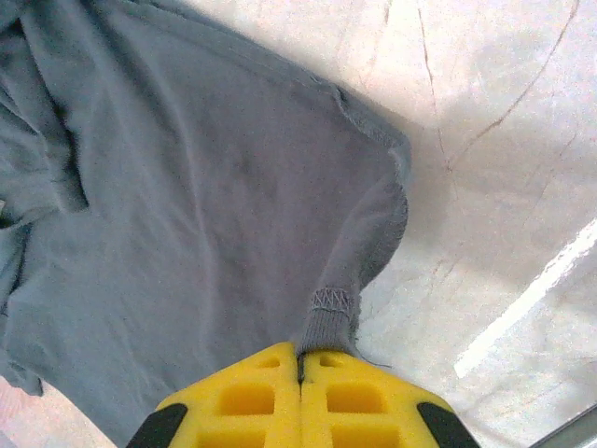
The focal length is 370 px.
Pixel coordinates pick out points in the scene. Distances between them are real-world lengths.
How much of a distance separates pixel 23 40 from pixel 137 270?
0.604 ft

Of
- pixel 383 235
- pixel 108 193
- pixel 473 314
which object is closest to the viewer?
pixel 383 235

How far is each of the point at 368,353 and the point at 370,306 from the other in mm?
35

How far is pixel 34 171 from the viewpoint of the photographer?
0.307 metres

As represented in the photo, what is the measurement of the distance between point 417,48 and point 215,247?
16.4cm

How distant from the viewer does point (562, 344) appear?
0.175 meters

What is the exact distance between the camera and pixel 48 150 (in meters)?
0.273

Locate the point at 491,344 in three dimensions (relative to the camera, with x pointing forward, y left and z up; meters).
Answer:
(0.191, -0.103, -0.063)

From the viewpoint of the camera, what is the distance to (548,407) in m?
0.189

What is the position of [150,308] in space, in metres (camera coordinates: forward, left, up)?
(0.320, 0.126, -0.073)

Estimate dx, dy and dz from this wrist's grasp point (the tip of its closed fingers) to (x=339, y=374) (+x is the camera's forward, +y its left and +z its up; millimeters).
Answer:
(-20, -8, 5)

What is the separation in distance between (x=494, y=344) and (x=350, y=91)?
15.0 centimetres

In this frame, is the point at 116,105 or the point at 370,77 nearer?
the point at 370,77

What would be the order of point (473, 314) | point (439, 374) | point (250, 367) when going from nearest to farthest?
point (250, 367) → point (473, 314) → point (439, 374)

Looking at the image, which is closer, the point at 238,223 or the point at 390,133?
the point at 390,133

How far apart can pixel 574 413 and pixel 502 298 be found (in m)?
0.071

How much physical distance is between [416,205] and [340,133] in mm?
53

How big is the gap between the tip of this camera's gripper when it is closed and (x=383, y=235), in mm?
91

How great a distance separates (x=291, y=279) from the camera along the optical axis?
233 millimetres

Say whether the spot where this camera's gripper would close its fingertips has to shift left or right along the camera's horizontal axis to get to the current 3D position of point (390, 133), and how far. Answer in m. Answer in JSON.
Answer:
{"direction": "right", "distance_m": 0.044}

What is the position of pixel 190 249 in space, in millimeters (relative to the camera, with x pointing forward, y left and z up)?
(267, 75, -18)

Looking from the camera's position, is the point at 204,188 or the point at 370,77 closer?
the point at 370,77

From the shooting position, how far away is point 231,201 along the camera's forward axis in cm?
22.9

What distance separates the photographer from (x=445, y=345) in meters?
0.204

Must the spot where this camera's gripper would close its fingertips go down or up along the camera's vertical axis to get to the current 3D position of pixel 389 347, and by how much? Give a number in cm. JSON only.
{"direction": "down", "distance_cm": 3.9}

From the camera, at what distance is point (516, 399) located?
195mm

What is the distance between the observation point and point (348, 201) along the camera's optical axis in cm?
19.6
